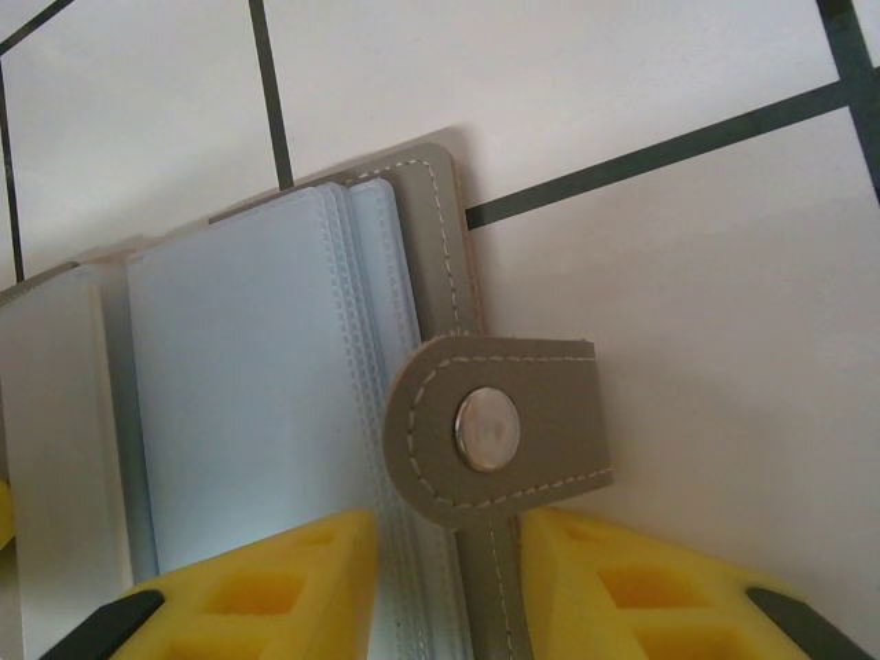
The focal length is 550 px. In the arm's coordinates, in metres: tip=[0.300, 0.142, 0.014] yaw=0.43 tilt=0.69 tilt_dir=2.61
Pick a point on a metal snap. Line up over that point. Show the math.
Metal snap: pixel (487, 428)
Where the gripper would land: (451, 536)
Gap right in the picture ~ 0.018 m
Gap up in the picture ~ 0.022 m
Picture right, in the arm's axes = (cos(yaw), sin(yaw)) = (cos(0.43), sin(0.43)) = (0.909, 0.417)
Picture up, in the arm's axes = (-sin(yaw), cos(yaw)) = (-0.417, 0.909)
Move = gap right * picture right + gap up * picture up = 0.018 * (0.909, 0.417) + 0.022 * (-0.417, 0.909) = (0.007, 0.028) m
New position = tip + move = (0.300, 0.142) + (0.007, 0.028) = (0.307, 0.170) m
Length of the move = sqrt(0.007**2 + 0.028**2) = 0.029 m
Lined up to begin with (within 0.02 m)? 0.029 >= 0.02, so no
